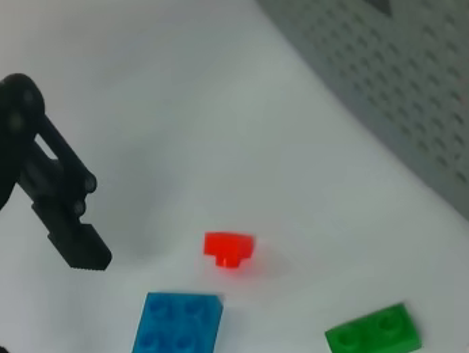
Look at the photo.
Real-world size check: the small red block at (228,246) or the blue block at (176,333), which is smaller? the small red block
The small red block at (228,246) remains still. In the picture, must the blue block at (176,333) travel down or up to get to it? up
